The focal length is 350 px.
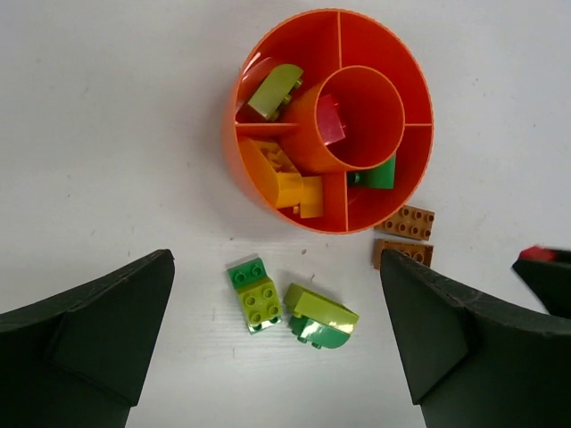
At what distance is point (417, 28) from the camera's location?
13.91 inches

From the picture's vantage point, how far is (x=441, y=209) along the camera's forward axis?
0.382m

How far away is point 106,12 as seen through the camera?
10.46 inches

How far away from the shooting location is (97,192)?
0.274 meters

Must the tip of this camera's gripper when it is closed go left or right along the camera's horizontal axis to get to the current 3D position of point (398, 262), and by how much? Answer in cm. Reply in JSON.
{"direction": "right", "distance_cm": 4.6}

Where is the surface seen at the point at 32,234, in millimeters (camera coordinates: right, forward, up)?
(-194, 263, -11)

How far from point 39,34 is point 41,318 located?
0.885 ft

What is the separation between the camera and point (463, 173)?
0.387 meters

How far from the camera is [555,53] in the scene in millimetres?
416

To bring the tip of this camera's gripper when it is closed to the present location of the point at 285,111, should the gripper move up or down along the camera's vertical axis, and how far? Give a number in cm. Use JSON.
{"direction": "up", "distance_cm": 9.4}

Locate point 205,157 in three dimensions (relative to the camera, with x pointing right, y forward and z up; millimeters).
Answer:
(-70, 298, 53)

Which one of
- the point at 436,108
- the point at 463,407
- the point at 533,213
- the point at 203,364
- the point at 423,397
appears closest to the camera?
the point at 463,407

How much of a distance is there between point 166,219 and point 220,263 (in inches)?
2.37

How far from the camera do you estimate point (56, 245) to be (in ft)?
0.880

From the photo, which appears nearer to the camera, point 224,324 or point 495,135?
point 224,324

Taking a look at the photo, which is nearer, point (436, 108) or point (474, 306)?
point (474, 306)

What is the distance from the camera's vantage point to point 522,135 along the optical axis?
1.348ft

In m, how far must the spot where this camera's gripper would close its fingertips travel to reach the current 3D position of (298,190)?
0.111

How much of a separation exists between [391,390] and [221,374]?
191mm

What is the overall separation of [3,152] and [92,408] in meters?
0.247

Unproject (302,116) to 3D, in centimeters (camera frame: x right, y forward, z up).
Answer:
(0.9, 21.8, 6.4)

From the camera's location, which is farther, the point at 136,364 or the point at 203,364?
the point at 203,364

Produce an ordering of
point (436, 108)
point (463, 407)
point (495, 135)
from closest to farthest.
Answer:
point (463, 407) < point (436, 108) < point (495, 135)

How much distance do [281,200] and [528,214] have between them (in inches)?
13.88

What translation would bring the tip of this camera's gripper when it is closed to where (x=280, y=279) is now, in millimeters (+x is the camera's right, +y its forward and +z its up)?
(-1, 180, -41)

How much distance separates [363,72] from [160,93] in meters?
0.166

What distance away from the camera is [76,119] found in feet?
0.871
